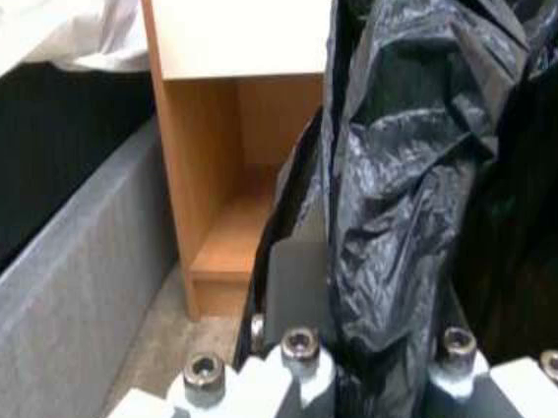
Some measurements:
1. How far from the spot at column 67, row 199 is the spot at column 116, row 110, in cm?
~14.2 cm
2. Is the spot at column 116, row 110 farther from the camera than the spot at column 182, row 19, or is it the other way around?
the spot at column 116, row 110
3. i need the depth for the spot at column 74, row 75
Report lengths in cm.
~59.1 cm
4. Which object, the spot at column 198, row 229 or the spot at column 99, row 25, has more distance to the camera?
the spot at column 198, row 229
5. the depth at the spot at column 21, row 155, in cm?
~50.5 cm
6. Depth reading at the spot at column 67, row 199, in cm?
~58.5 cm
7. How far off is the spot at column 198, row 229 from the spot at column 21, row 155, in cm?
~27.2 cm
